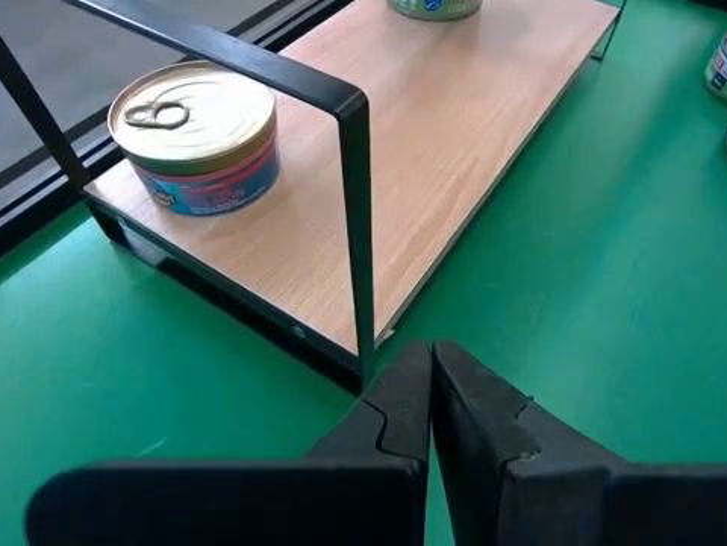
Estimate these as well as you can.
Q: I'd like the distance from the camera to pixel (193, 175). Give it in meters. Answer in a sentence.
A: From the viewpoint of this photo, pixel (193, 175) is 0.255 m away.
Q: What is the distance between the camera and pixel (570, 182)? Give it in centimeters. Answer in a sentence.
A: The z-distance from the camera to pixel (570, 182) is 34.8 cm.
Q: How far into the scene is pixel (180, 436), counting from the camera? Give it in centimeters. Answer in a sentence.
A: Pixel (180, 436) appears at a camera distance of 25.1 cm.
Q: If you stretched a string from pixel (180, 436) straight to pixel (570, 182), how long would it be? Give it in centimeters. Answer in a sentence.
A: As the crow flies, pixel (180, 436) to pixel (570, 182) is 30.0 cm.
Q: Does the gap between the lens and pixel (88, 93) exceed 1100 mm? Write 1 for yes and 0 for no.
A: 1
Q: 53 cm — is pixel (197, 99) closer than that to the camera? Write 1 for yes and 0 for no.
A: 1
